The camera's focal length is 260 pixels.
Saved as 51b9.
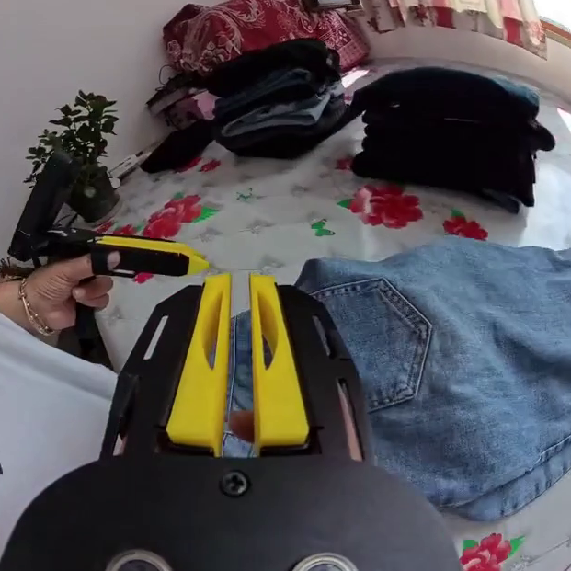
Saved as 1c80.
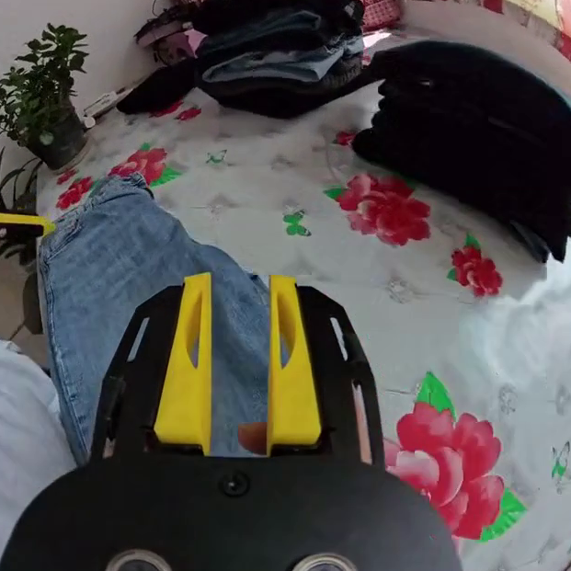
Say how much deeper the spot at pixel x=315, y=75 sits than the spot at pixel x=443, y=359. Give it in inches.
5.7 inches
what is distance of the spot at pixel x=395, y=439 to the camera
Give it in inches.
10.1 inches
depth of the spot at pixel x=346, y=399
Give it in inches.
2.8 inches
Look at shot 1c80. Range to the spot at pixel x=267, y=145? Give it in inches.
21.1 inches
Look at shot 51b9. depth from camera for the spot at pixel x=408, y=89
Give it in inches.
16.5 inches
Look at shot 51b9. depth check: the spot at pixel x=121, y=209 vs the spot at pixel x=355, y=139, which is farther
The spot at pixel x=121, y=209
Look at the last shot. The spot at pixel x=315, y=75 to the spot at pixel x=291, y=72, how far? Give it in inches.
2.3 inches
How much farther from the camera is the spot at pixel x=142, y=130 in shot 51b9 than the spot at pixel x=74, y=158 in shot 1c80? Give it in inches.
20.3 inches
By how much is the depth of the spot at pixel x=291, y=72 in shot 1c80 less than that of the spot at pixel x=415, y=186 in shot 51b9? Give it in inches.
3.8 inches
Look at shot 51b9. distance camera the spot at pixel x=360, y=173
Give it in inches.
24.1 inches
